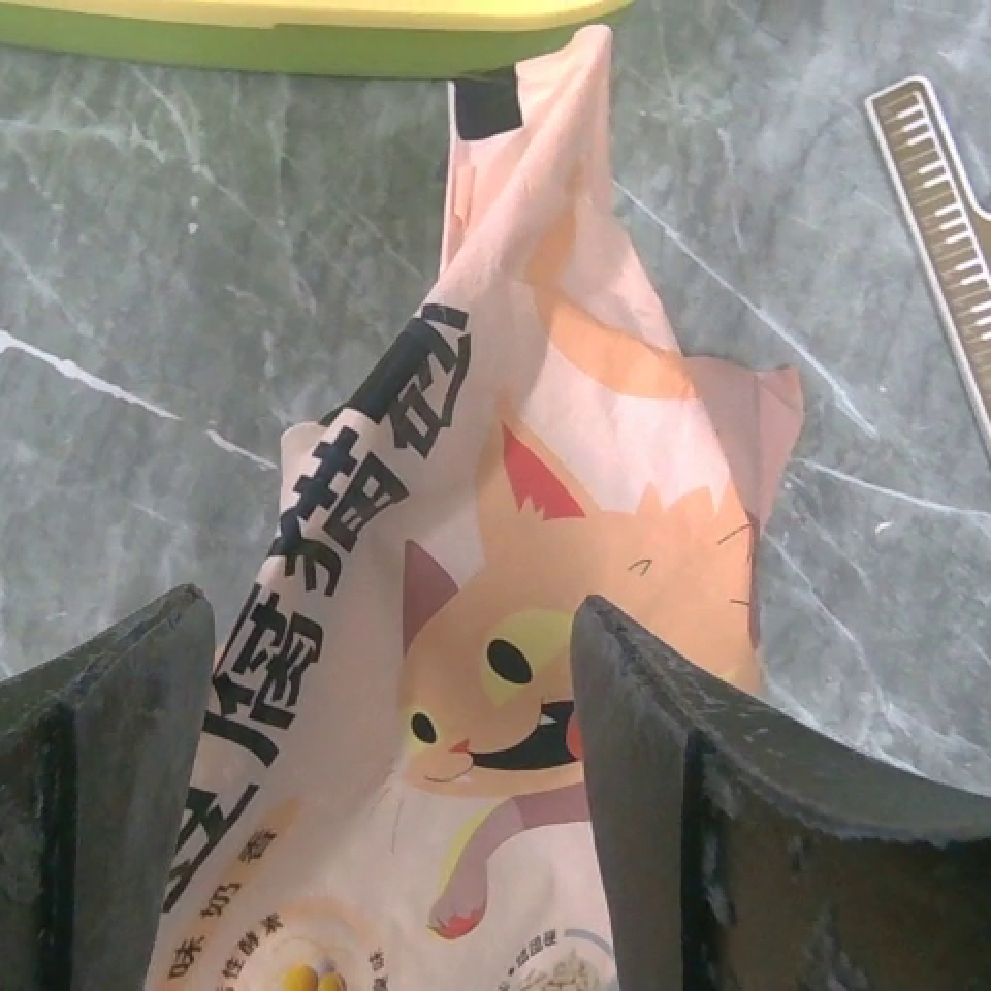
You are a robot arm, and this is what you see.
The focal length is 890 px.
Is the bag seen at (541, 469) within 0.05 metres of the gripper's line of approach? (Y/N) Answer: Y.
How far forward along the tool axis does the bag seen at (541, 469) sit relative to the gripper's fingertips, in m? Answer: 0.047 metres.
